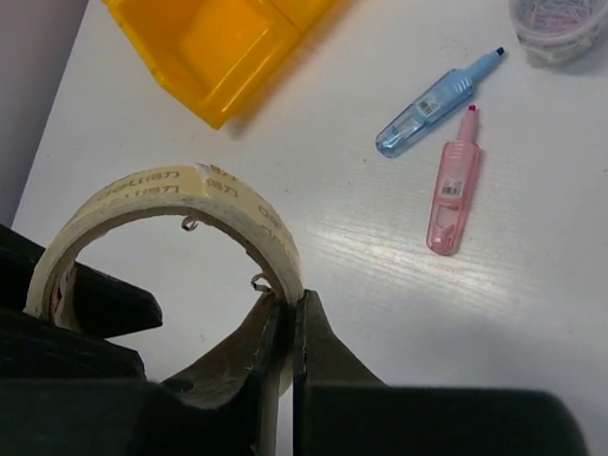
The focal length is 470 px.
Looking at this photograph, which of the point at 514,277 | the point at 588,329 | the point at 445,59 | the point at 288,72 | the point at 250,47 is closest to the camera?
the point at 588,329

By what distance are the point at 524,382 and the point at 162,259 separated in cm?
35.6

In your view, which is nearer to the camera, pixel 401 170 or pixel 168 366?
pixel 401 170

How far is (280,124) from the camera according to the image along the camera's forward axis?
44.5cm

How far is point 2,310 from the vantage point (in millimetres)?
127

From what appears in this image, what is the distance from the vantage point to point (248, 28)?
1.605ft

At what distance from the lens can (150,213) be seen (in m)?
0.119

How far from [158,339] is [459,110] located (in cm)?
35.3

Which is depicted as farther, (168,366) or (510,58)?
(168,366)

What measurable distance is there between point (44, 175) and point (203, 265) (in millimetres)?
329

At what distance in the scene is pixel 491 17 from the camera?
14.26 inches

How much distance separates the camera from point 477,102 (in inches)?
13.92

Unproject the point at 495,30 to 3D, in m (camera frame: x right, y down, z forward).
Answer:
(0.148, -0.153, 0.359)

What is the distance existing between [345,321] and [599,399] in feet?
0.584

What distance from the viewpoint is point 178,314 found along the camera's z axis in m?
0.460

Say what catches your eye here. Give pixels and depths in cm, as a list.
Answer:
- pink marker [455,181]: 33.6 cm
- jar [562,5]: 29.7 cm
- blue marker [436,98]: 35.8 cm

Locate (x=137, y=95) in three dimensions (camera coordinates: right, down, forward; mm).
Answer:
(-201, -160, 565)

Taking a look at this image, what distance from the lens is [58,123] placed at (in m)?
0.641
